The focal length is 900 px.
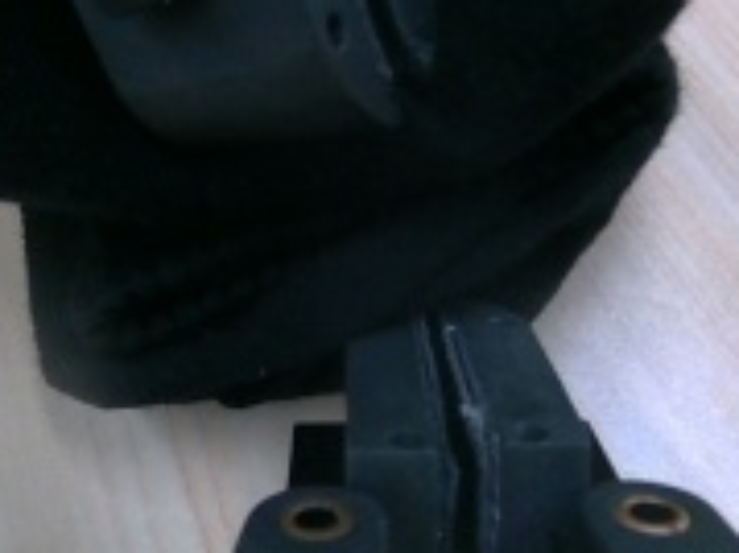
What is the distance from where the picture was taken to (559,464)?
6.7cm

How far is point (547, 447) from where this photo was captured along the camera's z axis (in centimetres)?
6.6

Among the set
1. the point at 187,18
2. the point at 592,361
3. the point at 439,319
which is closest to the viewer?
the point at 187,18

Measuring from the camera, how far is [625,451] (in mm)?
111

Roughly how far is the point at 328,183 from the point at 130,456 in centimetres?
4.8

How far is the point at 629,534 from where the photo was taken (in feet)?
0.196

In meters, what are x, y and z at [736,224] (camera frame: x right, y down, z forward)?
(0.051, -0.007, 0.127)

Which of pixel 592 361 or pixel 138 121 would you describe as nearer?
pixel 138 121

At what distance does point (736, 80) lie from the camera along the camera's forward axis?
0.139m

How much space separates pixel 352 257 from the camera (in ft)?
0.316

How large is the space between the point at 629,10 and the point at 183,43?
1.60 inches

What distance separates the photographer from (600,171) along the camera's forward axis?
105mm

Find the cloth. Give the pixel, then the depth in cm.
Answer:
(307,270), 9.7 cm

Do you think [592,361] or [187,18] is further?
[592,361]

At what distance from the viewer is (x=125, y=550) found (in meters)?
0.108

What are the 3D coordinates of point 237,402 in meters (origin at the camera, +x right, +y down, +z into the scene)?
(-0.017, 0.016, 0.112)

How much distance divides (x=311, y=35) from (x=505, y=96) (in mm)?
23

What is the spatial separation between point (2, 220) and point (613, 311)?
8.9cm
